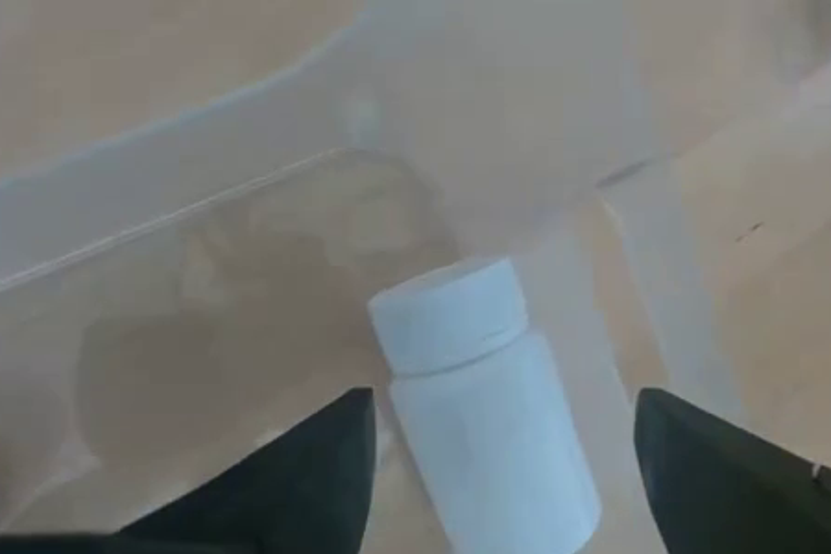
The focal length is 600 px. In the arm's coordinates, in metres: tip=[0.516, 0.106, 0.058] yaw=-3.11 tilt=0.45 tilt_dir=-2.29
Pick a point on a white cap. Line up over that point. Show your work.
White cap: at (451, 320)
Where the gripper would land: (475, 414)
Error right in the picture ≈ -0.005 m
Error up in the picture ≈ 0.019 m
Picture right, in the arm's axes = (cos(yaw), sin(yaw)) = (cos(-3.11), sin(-3.11)) = (-1.000, -0.032)
Picture up, in the arm's axes = (-sin(yaw), cos(yaw)) = (0.032, -1.000)
Move = error right × picture right + error up × picture up = -0.005 × (-1.000, -0.032) + 0.019 × (0.032, -1.000) = (0.006, -0.019) m
Goal = tip + move = (0.516, 0.106) + (0.006, -0.019) = (0.522, 0.087) m
Length of the move = √(0.006² + (-0.019)²) = 0.01992 m
Already lined up (within 0.02 m)? 0.01992 < 0.02, so yes
